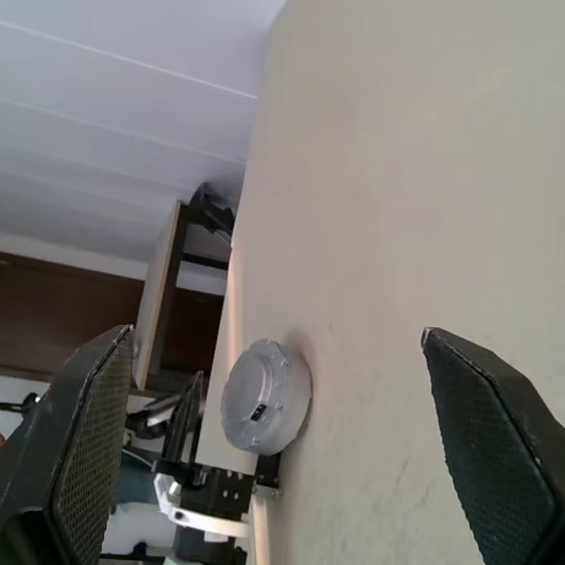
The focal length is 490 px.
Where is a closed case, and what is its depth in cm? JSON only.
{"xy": [265, 395], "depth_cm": 41.3}
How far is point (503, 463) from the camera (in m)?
0.075
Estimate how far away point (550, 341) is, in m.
0.205
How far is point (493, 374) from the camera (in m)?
0.080
